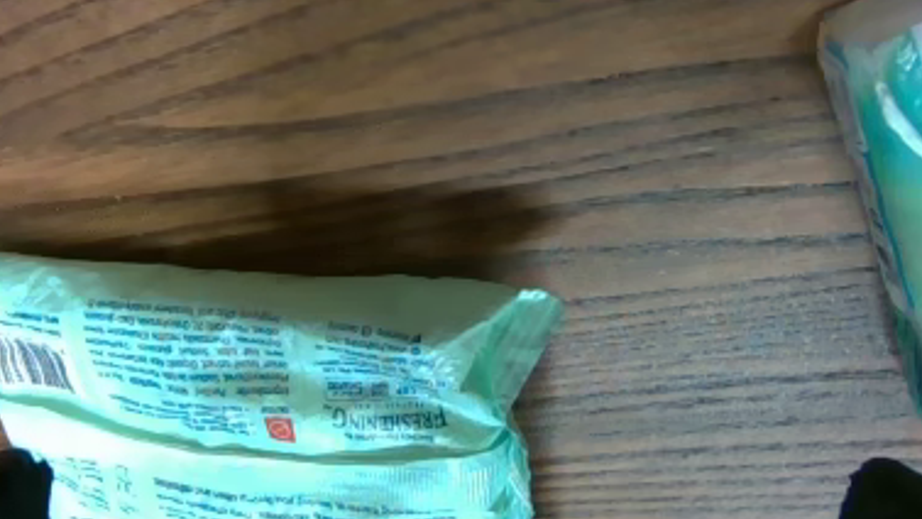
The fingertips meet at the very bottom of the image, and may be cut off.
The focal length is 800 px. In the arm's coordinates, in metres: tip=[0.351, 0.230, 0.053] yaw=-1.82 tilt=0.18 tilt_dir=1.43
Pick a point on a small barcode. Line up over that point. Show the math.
Small barcode: at (23, 363)
Going straight down, the gripper lands at: (510, 308)
Offset right in the image ~ -0.099 m
Offset up in the image ~ -0.025 m
Image right, in the arm's axes = (cos(yaw), sin(yaw)) = (cos(-1.82), sin(-1.82)) = (-0.247, -0.969)
Image up, in the arm's axes = (-sin(yaw), cos(yaw)) = (0.969, -0.247)
Move = offset right * image right + offset up * image up = -0.099 * (-0.247, -0.969) + (-0.025) * (0.969, -0.247) = (0.000, 0.102) m
Goal = tip + move = (0.351, 0.230) + (0.000, 0.102) = (0.351, 0.332) m
Length of the move = sqrt(0.000**2 + 0.102**2) = 0.102 m
Lined up to begin with (within 0.02 m)? 0.102 >= 0.02, so no
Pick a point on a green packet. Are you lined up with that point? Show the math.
Green packet: at (262, 414)
Going straight down, the gripper lands at: (510, 308)
Offset right in the image ~ -0.044 m
Offset up in the image ~ -0.023 m
Image right, in the arm's axes = (cos(yaw), sin(yaw)) = (cos(-1.82), sin(-1.82)) = (-0.247, -0.969)
Image up, in the arm's axes = (-sin(yaw), cos(yaw)) = (0.969, -0.247)
Move = offset right * image right + offset up * image up = -0.044 * (-0.247, -0.969) + (-0.023) * (0.969, -0.247) = (-0.011, 0.048) m
Goal = tip + move = (0.351, 0.230) + (-0.011, 0.048) = (0.340, 0.278) m
Length of the move = sqrt((-0.011)**2 + 0.048**2) = 0.049 m
Lined up (within 0.02 m)? 0.049 >= 0.02, so no
